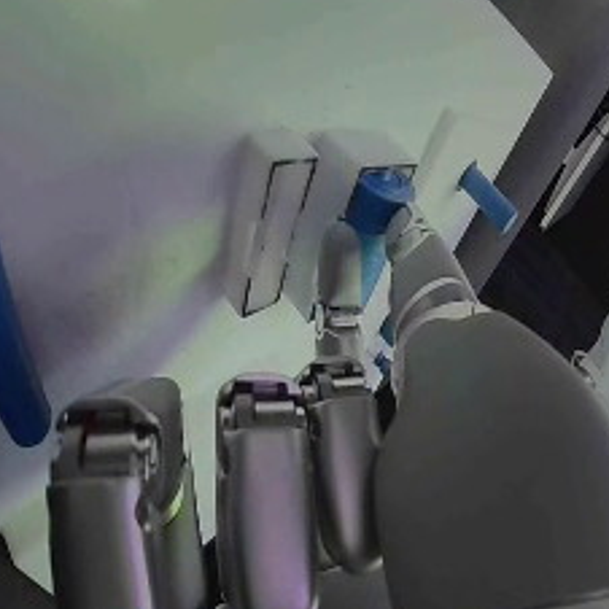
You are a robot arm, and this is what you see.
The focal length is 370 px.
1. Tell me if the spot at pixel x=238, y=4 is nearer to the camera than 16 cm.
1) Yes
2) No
1
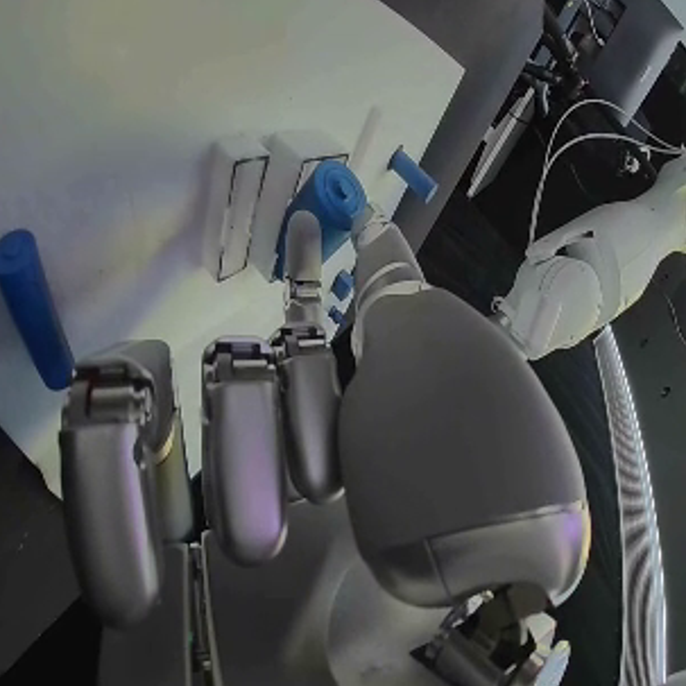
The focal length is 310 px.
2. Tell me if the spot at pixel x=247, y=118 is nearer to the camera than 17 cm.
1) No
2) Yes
2
